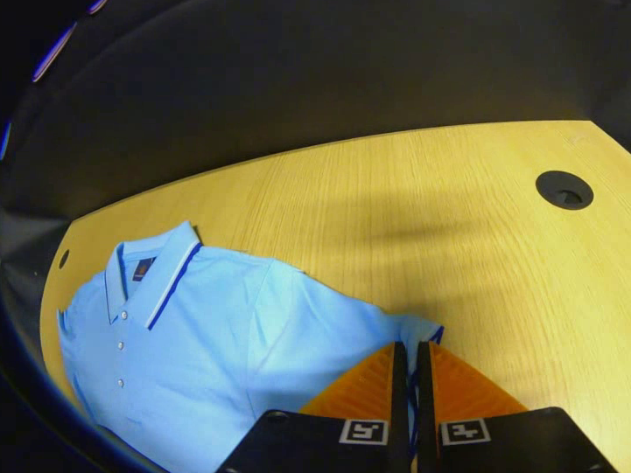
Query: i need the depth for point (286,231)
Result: 23.8 cm
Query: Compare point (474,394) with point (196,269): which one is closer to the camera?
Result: Point (474,394)
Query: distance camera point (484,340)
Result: 12.4 cm
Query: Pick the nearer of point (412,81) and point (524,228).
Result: Point (524,228)
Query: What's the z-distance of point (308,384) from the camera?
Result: 14.6 cm
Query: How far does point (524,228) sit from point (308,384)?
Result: 18.8 cm
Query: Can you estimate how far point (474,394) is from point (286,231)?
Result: 19.3 cm
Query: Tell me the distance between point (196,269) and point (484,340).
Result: 23.8 cm
